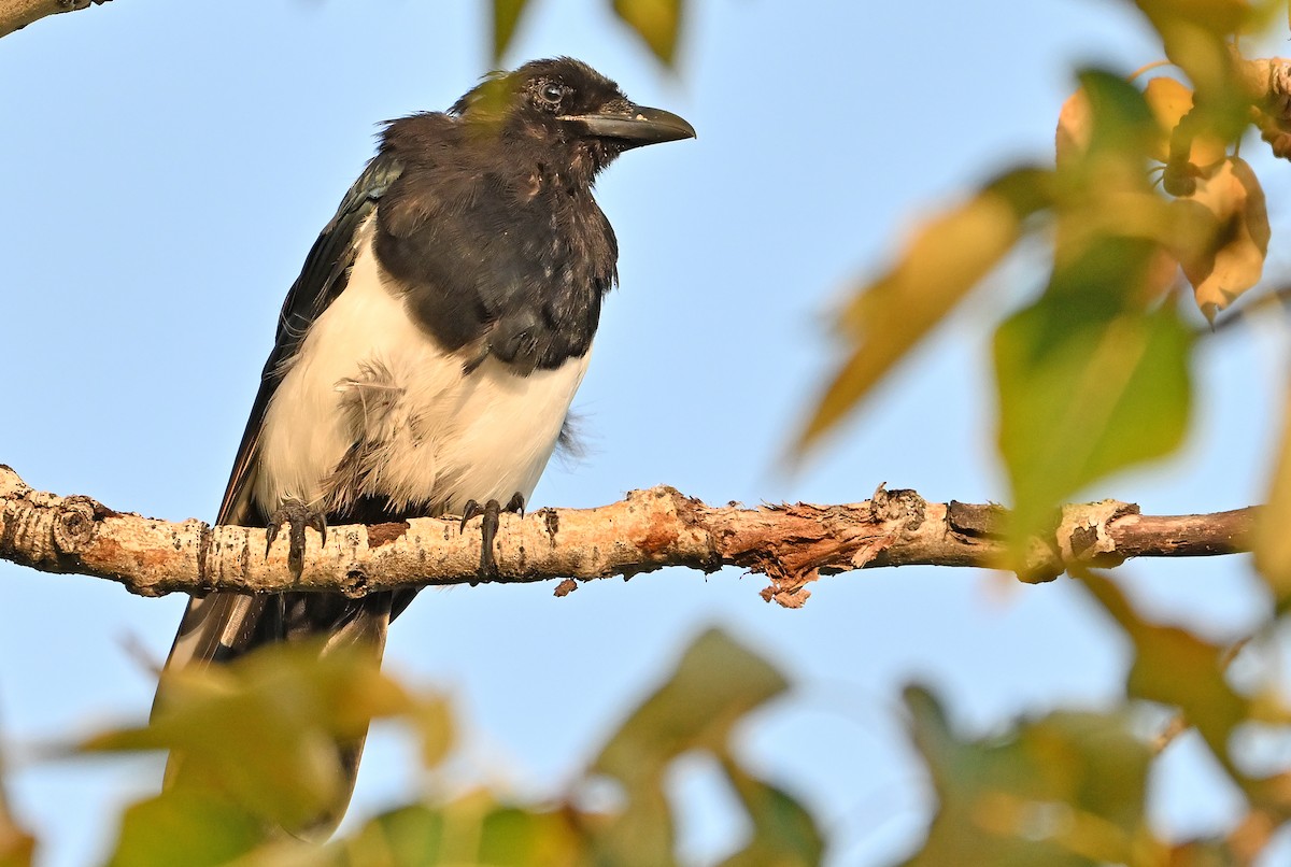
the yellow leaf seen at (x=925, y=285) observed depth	19.4 in
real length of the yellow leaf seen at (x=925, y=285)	3.1 in
